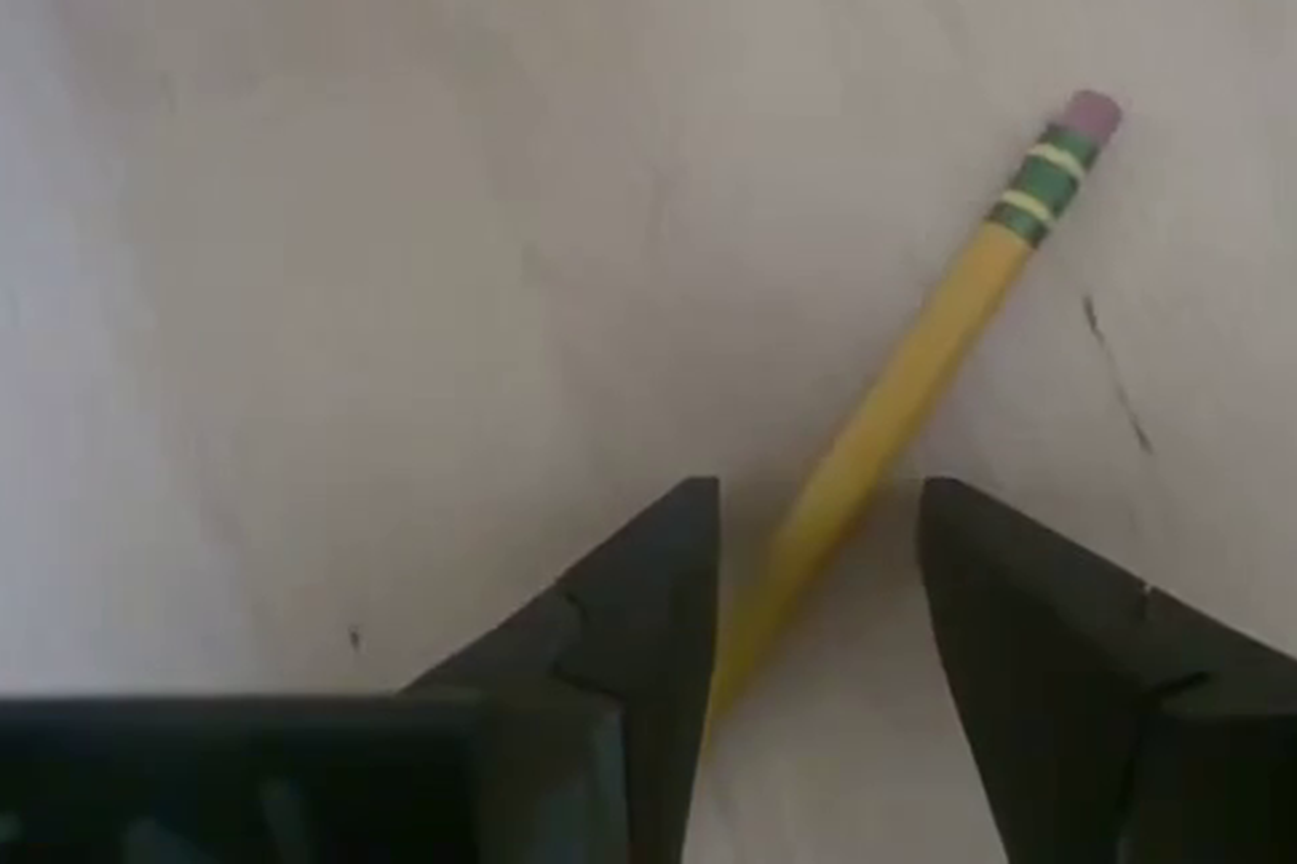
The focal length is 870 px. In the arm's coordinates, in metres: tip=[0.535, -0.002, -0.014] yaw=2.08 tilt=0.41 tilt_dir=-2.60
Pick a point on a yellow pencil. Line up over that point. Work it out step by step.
Yellow pencil: pixel (929, 359)
Going straight down, the gripper lands at: (836, 522)
Gap right in the picture ≈ 0.008 m
Gap up in the picture ≈ 0.019 m
Picture right, in the arm's axes = (cos(yaw), sin(yaw)) = (cos(2.08), sin(2.08)) = (-0.487, 0.873)
Picture up, in the arm's axes = (-sin(yaw), cos(yaw)) = (-0.873, -0.487)
Move = gap right × picture right + gap up × picture up = 0.008 × (-0.487, 0.873) + 0.019 × (-0.873, -0.487) = (-0.020, -0.002) m
New position = tip + move = (0.535, -0.002) + (-0.020, -0.002) = (0.515, -0.004) m
Distance to move = √((-0.020)² + (-0.002)²) = 0.02010 m
Lined up before moving (within 0.02 m)? 0.02010 ≥ 0.02, so no
